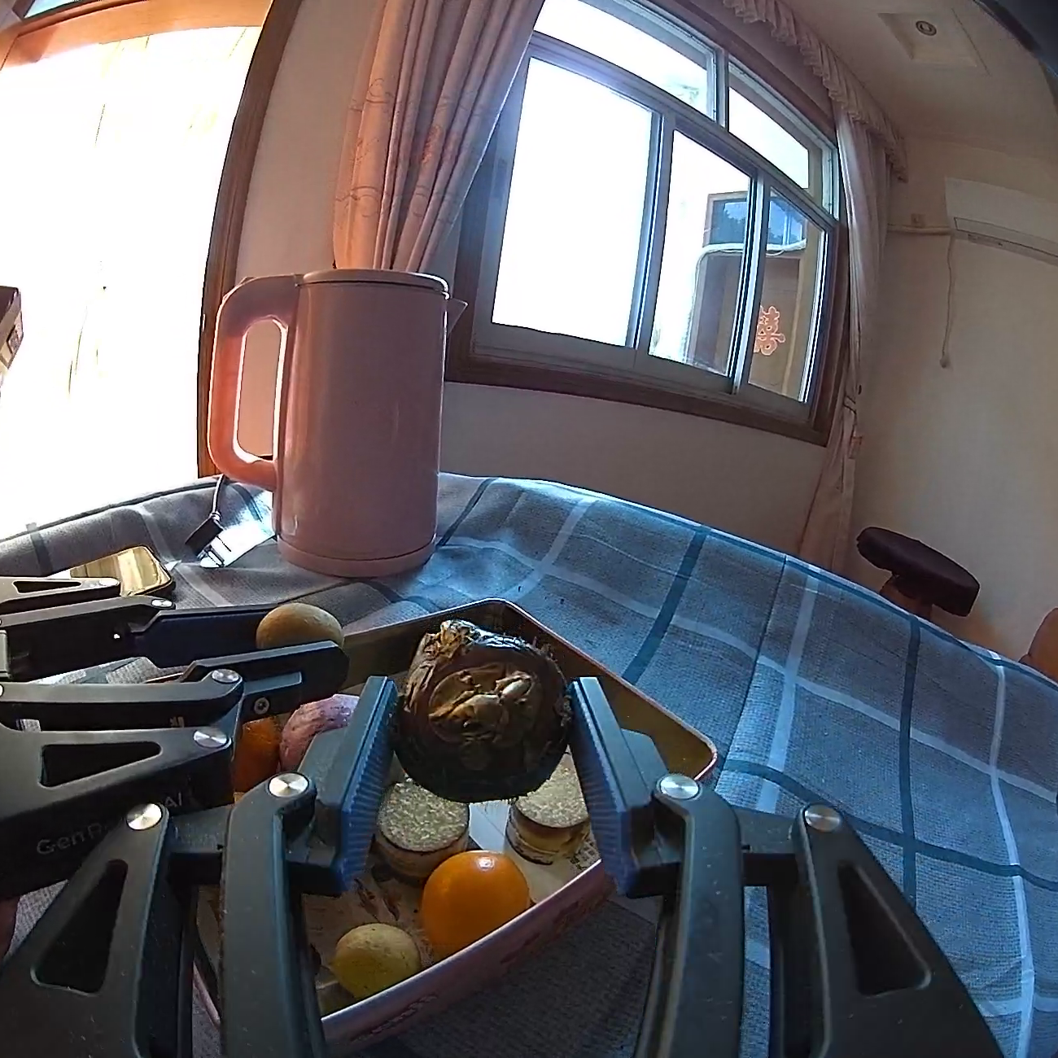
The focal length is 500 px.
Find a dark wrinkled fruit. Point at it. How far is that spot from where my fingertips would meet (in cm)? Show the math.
Where the fingertips would meet: pixel (482, 698), depth ~ 12.9 cm
Dark wrinkled fruit: pixel (483, 718), depth ~ 10.1 cm
Forward = object depth - fingertip depth = 10.1 - 12.9 = -2.8 cm
Right of the fingertips ~ 0.0 cm
Down from the fingertips ~ -0.4 cm
Total distance = sqrt(forward**2 + right**2 + down**2) = sqrt((-2.8)**2 + 0.0**2 + (-0.4)**2) = 2.8 cm
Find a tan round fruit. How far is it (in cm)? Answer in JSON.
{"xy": [294, 622], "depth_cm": 15.3}
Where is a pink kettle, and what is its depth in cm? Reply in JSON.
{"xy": [348, 475], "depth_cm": 35.6}
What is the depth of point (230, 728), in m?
0.099
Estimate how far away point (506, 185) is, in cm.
94.4
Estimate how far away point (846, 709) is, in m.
0.260
